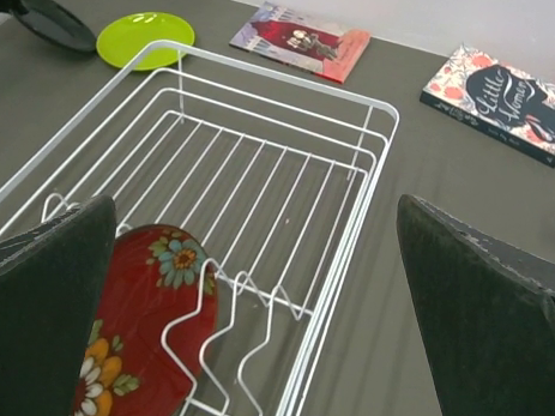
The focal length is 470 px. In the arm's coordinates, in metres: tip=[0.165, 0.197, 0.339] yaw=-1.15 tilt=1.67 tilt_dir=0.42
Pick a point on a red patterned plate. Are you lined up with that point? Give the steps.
Red patterned plate: at (132, 383)
Going straight down, the gripper lands: below the picture
Offset right in the picture ~ -0.090 m
Offset up in the picture ~ 0.032 m
Picture right, in the arm's axes = (cos(yaw), sin(yaw)) = (cos(-1.15), sin(-1.15)) = (0.408, -0.913)
Picture up, in the arm's axes = (-sin(yaw), cos(yaw)) = (0.913, 0.408)
Move = offset right * picture right + offset up * picture up = -0.090 * (0.408, -0.913) + 0.032 * (0.913, 0.408) = (-0.008, 0.095) m
New position = tip + move = (0.165, 0.197) + (-0.008, 0.095) = (0.157, 0.292) m
Length of the move = sqrt((-0.008)**2 + 0.095**2) = 0.095 m
Lined up (within 0.02 m)? 0.095 >= 0.02, so no
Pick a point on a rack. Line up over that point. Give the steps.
Rack: at (263, 163)
Going straight down, the gripper lands: below the picture
Offset right in the picture ~ 0.010 m
Offset up in the picture ~ 0.310 m
Picture right, in the arm's axes = (cos(yaw), sin(yaw)) = (cos(-1.15), sin(-1.15)) = (0.408, -0.913)
Picture up, in the arm's axes = (-sin(yaw), cos(yaw)) = (0.913, 0.408)
Move = offset right * picture right + offset up * picture up = 0.010 * (0.408, -0.913) + 0.310 * (0.913, 0.408) = (0.287, 0.117) m
New position = tip + move = (0.165, 0.197) + (0.287, 0.117) = (0.452, 0.314) m
Length of the move = sqrt(0.287**2 + 0.117**2) = 0.310 m
Lined up before the move (within 0.02 m)? 0.310 >= 0.02, so no
